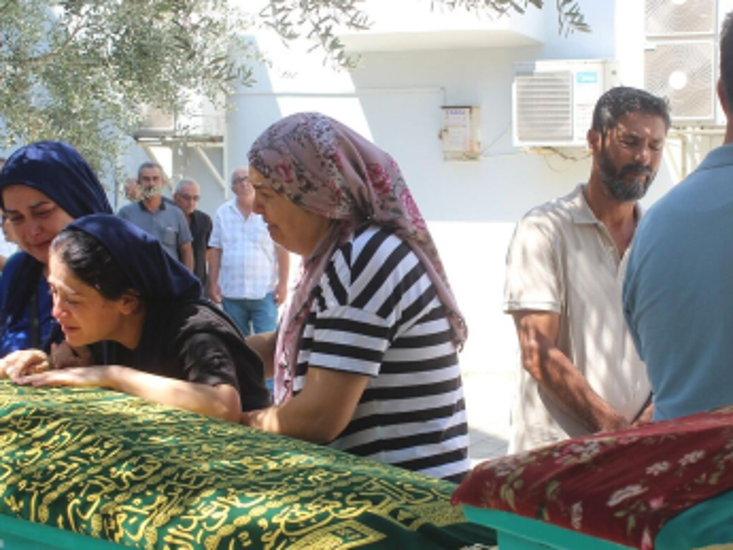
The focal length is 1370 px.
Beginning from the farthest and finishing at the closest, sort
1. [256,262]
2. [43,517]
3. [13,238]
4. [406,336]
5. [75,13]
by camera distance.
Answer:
[256,262], [75,13], [13,238], [406,336], [43,517]

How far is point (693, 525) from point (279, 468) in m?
1.08

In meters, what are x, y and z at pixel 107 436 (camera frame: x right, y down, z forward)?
(-0.47, 0.29, 2.48)

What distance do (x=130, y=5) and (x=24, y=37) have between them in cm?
115

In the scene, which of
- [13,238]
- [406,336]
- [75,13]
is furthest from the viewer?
[75,13]

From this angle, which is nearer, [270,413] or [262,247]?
[270,413]

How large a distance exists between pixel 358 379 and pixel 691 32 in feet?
30.1

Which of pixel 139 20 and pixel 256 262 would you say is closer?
pixel 139 20

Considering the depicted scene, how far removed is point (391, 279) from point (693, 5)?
29.7ft

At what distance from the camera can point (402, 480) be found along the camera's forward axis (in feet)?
7.35

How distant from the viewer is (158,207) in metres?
11.7

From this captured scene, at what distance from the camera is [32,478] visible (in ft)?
8.05

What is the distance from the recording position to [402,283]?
284 cm

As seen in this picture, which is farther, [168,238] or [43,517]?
[168,238]

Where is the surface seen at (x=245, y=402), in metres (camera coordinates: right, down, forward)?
(-0.28, 0.30, 3.20)

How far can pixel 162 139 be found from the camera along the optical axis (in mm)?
14714

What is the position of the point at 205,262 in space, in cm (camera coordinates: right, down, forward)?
(-145, -11, 1229)

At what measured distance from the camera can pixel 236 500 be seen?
213 cm

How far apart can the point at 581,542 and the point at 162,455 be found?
1037 millimetres

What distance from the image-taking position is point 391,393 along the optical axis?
9.42 feet

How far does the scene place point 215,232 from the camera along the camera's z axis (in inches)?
456

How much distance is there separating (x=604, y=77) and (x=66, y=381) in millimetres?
10144

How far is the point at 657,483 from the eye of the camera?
1.45 meters
